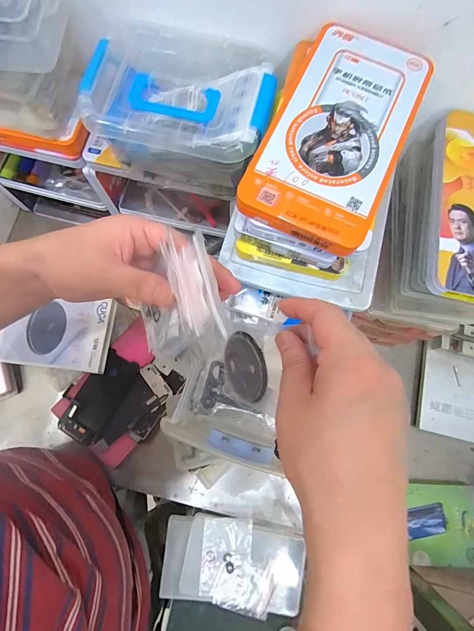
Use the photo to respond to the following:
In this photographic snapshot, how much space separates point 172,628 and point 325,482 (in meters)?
0.513

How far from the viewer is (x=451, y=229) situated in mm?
277

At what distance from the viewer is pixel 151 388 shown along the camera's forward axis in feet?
1.585

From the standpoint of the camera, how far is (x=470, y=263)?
0.893 feet

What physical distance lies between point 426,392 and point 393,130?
417 mm

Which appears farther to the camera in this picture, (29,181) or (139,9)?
(29,181)

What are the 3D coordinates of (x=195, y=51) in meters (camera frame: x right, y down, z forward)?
(-0.040, -0.260, 0.300)

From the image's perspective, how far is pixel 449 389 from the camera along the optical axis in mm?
496

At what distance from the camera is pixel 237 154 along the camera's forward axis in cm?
27.7

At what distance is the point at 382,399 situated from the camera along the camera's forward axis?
148 mm

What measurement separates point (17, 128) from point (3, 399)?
40.1 centimetres

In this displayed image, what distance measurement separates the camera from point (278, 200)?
8.94 inches

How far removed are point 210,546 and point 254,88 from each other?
0.573 metres

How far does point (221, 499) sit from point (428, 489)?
1.038ft

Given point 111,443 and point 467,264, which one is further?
point 111,443

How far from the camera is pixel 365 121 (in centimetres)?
24.3

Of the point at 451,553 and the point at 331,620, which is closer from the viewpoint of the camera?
the point at 331,620

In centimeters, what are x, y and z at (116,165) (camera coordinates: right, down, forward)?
(-14.9, -18.5, 37.7)

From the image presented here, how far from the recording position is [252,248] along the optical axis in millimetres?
281

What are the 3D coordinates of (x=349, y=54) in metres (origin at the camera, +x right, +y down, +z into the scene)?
(0.094, -0.218, 0.255)

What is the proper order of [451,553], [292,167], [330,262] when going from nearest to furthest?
[292,167]
[330,262]
[451,553]

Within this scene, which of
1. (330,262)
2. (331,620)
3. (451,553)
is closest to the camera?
(331,620)

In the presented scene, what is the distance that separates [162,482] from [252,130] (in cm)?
48.8
